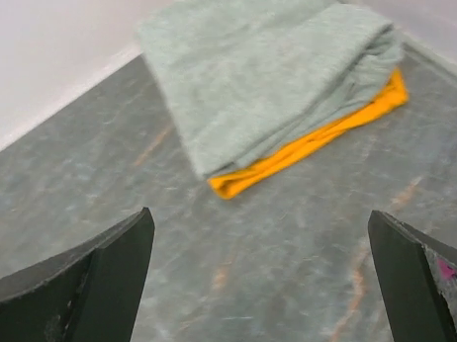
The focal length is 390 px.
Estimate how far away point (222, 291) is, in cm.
31.6
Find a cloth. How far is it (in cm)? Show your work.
Pixel: (259, 59)
Endpoints: (173, 117), (356, 6)
Apparent span = √((356 − 173)² + (117 − 6)²) = 214 px
Real span ≈ 20.0 cm
Depth = focal length × real span / apparent span = 390 × 20.0 / 214 = 36.4 cm
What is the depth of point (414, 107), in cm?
34.7
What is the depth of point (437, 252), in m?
0.10
